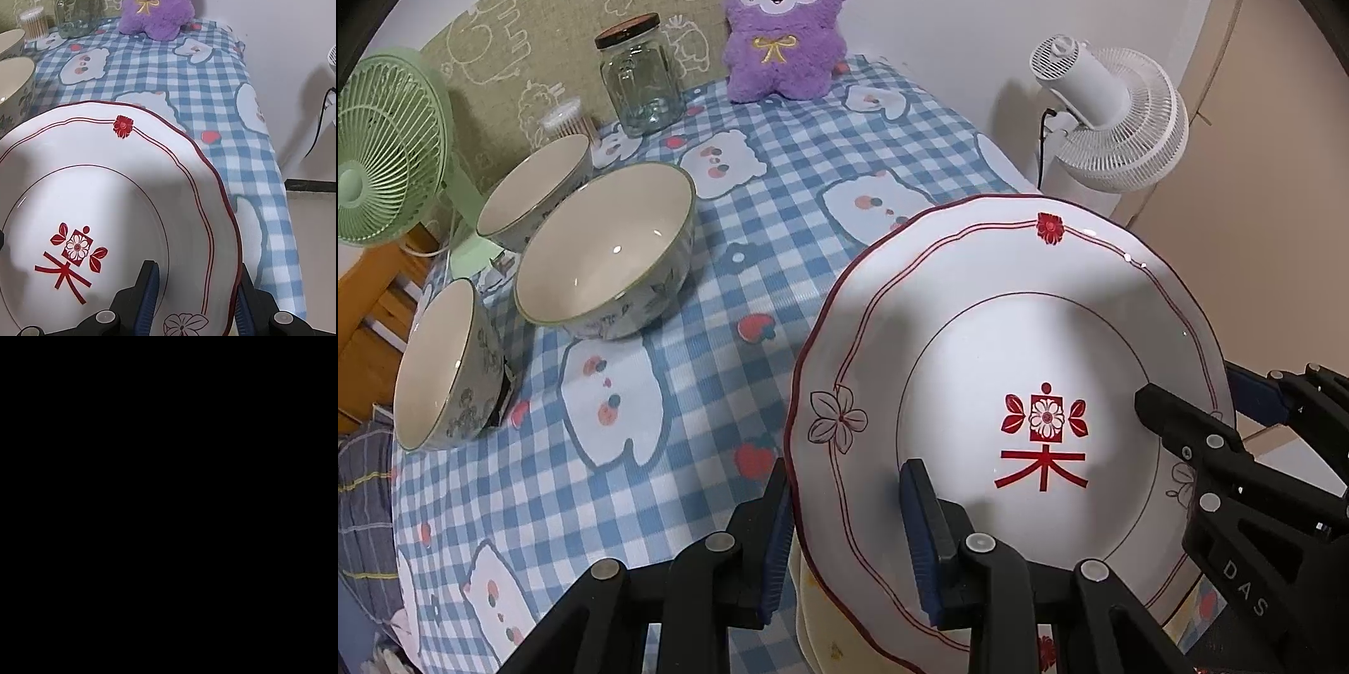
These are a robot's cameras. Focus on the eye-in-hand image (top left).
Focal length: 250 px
Input: Distance of the spot at pixel (x=76, y=259) from the lens?
(A) 0.035m
(B) 0.131m
(C) 0.067m
(D) 0.252m
Output: (B) 0.131m
Input: Looking at this photo, what's the depth of the spot at pixel (x=258, y=69)?
(A) 0.295m
(B) 1.234m
(C) 0.604m
(D) 2.522m
Output: (C) 0.604m
Input: What's the range from the camera to the spot at pixel (x=155, y=210)?
(A) 0.273m
(B) 0.134m
(C) 0.032m
(D) 0.065m
Output: (B) 0.134m
